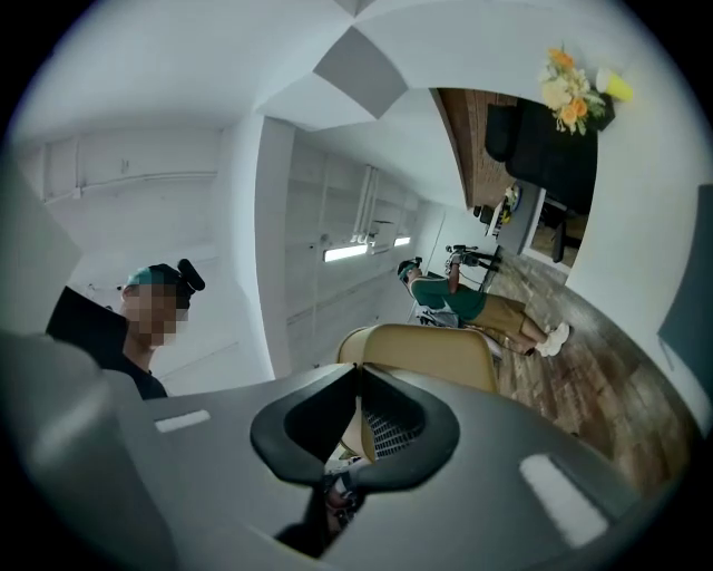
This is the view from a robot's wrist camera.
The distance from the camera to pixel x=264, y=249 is 3 feet.
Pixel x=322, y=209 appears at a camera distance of 8 feet.
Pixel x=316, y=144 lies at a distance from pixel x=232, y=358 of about 11 feet.
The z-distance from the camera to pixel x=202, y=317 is 6 feet.
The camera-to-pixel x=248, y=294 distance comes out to 4 feet.
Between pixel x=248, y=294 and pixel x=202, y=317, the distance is 4 feet.
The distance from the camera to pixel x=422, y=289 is 5 feet.
